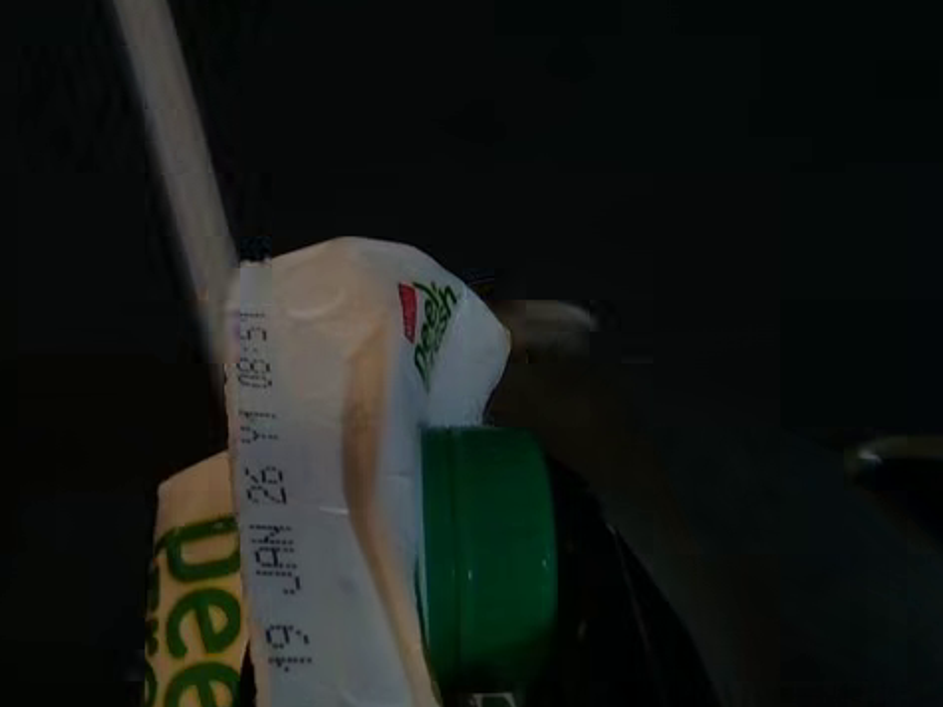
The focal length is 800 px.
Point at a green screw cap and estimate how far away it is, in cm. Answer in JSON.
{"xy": [489, 598], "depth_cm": 7.4}
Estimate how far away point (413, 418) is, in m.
0.085
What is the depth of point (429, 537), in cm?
7.7
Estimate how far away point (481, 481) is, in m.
0.080
